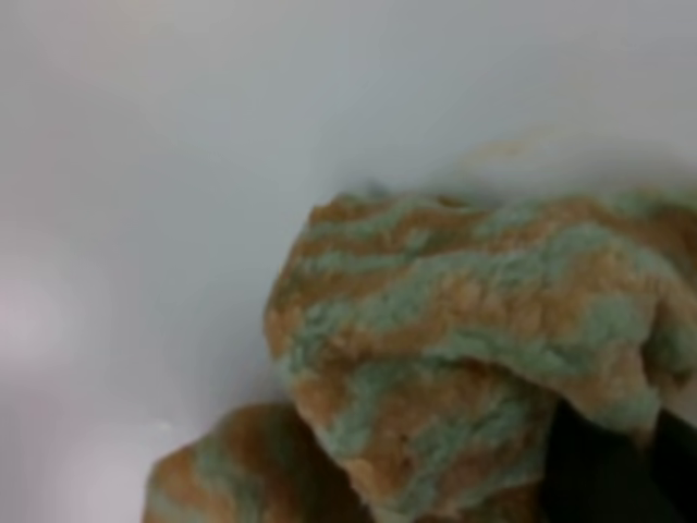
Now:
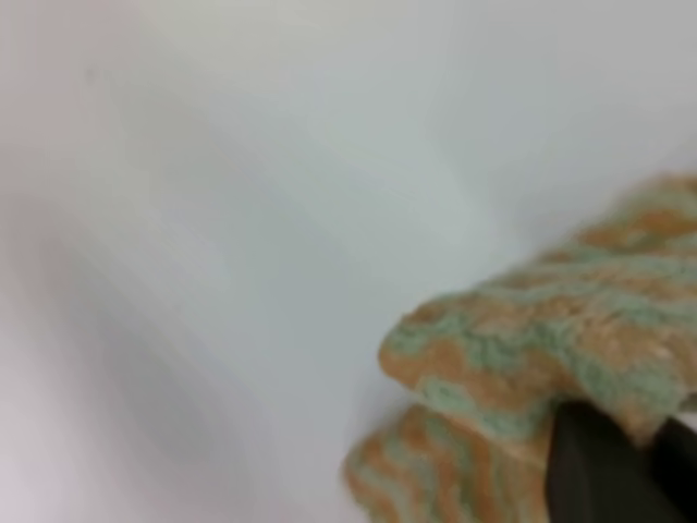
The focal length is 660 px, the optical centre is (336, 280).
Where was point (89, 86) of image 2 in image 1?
out of view
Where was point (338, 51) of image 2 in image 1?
out of view
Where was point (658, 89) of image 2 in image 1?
out of view
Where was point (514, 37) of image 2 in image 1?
out of view
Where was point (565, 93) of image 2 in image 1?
out of view
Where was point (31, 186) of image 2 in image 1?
out of view
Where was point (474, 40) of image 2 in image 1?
out of view
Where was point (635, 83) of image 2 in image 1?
out of view
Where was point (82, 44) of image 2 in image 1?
out of view
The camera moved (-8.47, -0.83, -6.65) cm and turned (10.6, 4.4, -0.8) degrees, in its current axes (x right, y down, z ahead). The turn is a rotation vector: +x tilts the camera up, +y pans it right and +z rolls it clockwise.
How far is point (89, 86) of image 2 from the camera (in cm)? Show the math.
Same point in image 1: out of view, so can't triangulate
Estimated depth ~ 23.7 cm
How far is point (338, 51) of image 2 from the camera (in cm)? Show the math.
Same point in image 1: out of view, so can't triangulate
Estimated depth ~ 22.5 cm
